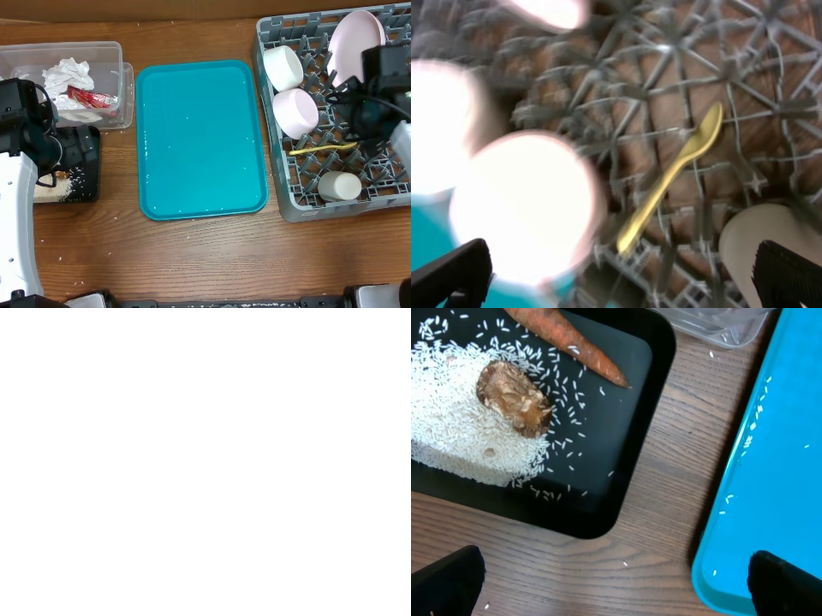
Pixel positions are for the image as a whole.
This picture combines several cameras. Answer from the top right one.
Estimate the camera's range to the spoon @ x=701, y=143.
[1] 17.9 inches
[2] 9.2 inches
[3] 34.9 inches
2
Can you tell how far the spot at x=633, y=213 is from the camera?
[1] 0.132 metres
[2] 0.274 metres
2
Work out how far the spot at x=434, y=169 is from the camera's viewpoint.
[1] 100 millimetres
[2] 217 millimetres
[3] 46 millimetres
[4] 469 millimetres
2
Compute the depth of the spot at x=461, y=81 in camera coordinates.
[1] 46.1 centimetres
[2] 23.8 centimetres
2
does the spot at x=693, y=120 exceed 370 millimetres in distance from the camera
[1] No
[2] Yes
1
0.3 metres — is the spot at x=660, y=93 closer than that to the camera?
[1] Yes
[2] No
1
